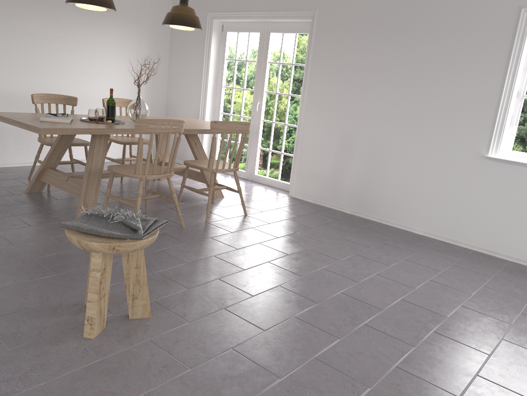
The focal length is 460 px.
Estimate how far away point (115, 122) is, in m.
4.19
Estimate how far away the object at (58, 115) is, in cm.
388.1
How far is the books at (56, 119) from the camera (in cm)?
388.6
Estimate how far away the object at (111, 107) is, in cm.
420.8
